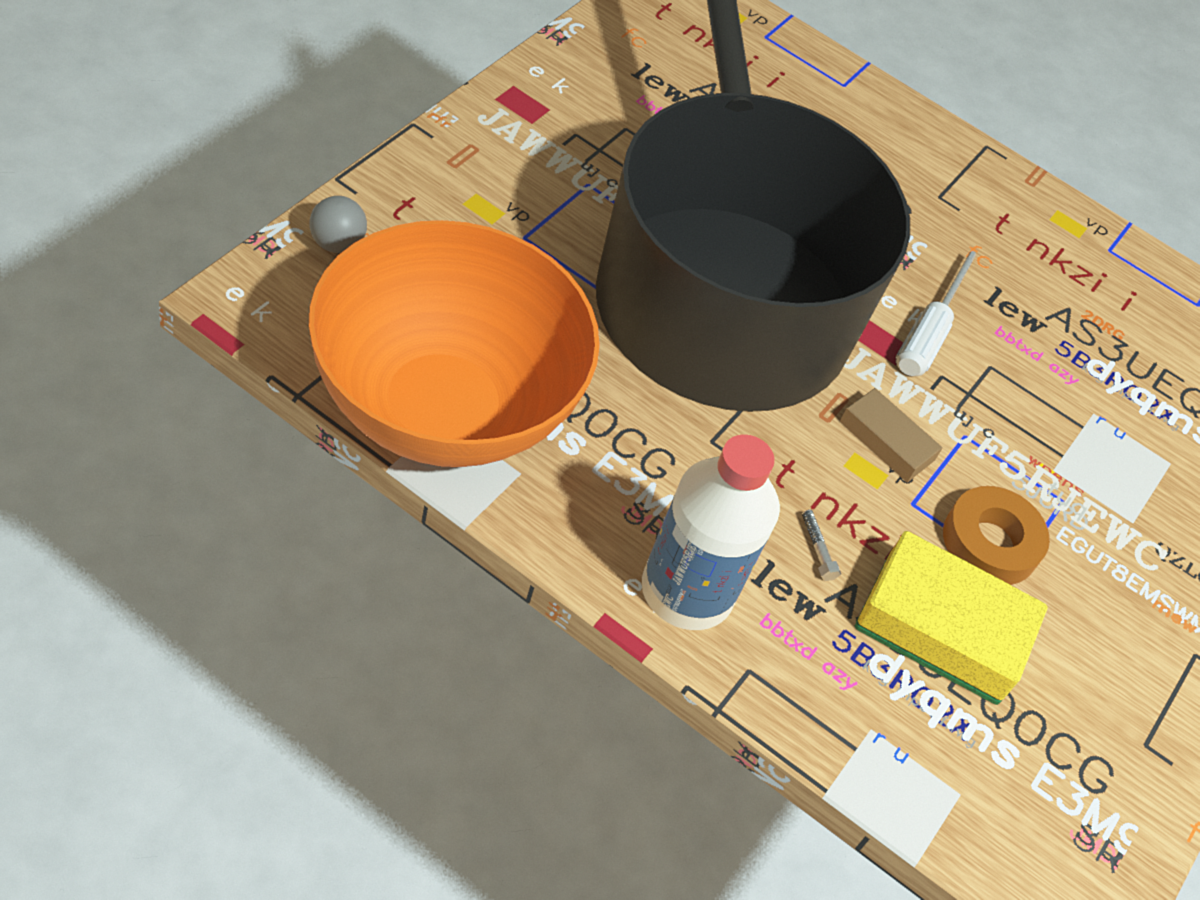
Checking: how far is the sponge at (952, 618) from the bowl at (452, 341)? Approx. 378 mm
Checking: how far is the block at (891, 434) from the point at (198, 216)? Approx. 1105 mm
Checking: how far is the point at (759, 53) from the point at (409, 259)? Approx. 438 mm
